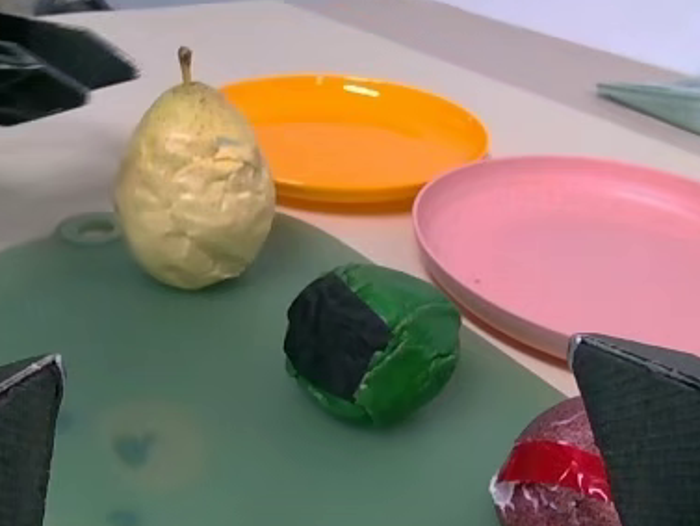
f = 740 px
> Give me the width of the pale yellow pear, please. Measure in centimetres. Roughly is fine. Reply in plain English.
The real width of the pale yellow pear is roughly 7 centimeters.
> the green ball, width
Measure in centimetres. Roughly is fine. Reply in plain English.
The real-world width of the green ball is close to 6 centimeters.
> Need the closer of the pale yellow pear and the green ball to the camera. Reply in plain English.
Of the pale yellow pear and the green ball, the shallower in depth is the green ball.
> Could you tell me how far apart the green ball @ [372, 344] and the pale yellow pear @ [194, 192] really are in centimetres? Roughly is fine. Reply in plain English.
The actual distance between the green ball @ [372, 344] and the pale yellow pear @ [194, 192] is close to 10 centimeters.
